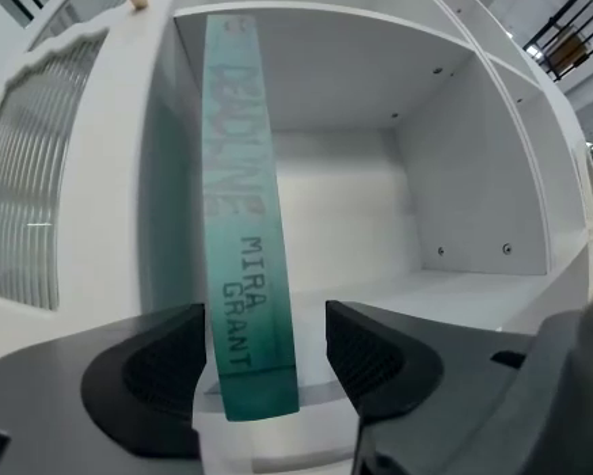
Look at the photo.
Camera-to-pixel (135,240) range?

The camera is 90 mm from pixel (135,240).

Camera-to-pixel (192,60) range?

The camera is 162 mm from pixel (192,60).

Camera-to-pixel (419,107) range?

The camera is 317 mm from pixel (419,107).

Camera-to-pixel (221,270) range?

The camera is 87 mm from pixel (221,270).

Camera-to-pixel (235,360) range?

The camera is 98 mm from pixel (235,360).

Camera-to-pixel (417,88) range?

The camera is 267 mm from pixel (417,88).

